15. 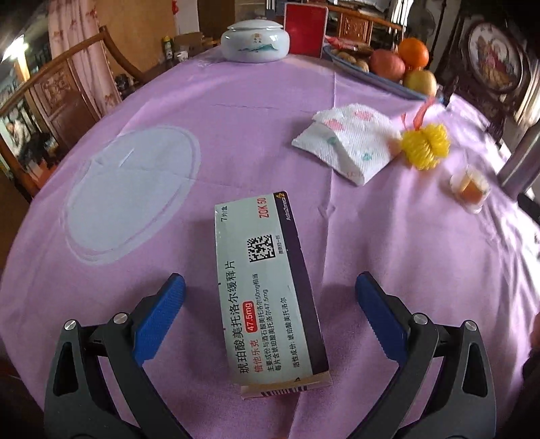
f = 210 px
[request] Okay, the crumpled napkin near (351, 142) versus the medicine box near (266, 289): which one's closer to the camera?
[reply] the medicine box
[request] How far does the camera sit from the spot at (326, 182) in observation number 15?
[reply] 160 mm
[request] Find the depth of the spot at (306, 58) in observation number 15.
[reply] 367 mm
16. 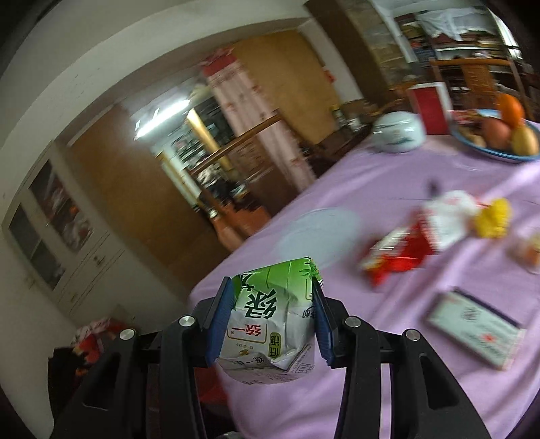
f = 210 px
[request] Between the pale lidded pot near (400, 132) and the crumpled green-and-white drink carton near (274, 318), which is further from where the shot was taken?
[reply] the pale lidded pot
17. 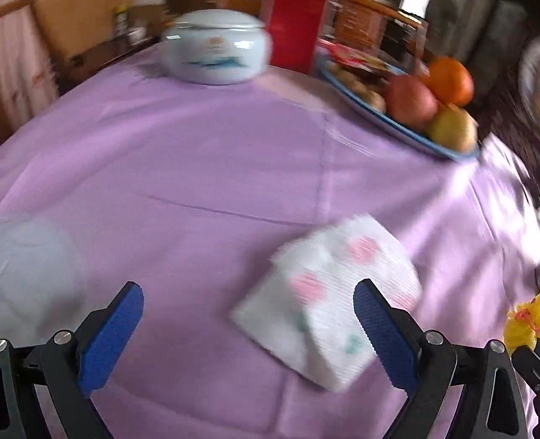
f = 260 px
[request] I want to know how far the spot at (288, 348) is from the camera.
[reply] 123 mm
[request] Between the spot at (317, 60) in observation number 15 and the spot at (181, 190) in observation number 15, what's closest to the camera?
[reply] the spot at (181, 190) in observation number 15
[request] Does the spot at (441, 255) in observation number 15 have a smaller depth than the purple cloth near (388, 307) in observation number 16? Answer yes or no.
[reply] yes
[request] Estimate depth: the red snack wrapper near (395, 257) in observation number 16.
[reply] 209 mm
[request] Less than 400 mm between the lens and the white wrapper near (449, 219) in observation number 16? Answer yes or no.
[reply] yes
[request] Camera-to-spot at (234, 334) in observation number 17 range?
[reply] 128 mm
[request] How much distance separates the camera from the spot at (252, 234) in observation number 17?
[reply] 169 mm
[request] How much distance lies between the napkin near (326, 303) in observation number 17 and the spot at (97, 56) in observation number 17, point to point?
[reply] 1918 mm
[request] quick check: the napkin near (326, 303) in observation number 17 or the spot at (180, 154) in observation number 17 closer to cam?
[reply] the napkin near (326, 303) in observation number 17
